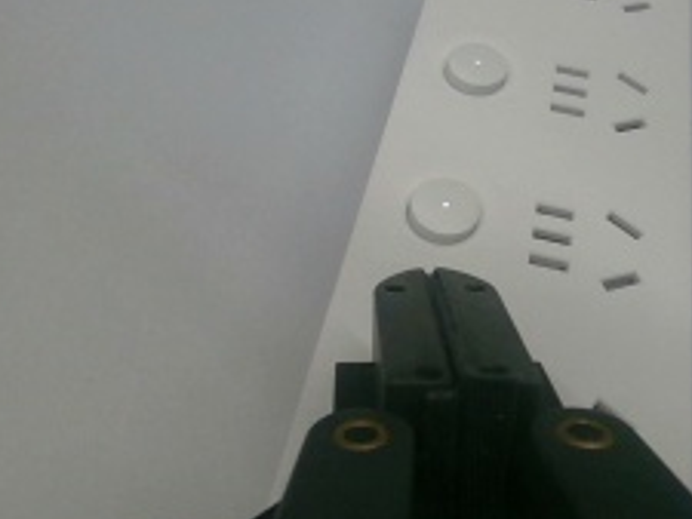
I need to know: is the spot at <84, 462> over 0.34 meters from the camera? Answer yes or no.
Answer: No
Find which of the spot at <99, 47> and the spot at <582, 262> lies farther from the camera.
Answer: spot at <99, 47>
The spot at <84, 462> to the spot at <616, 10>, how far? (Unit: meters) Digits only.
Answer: 0.171
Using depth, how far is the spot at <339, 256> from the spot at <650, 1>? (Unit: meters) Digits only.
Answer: 0.109
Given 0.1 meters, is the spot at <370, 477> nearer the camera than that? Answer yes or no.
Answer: Yes
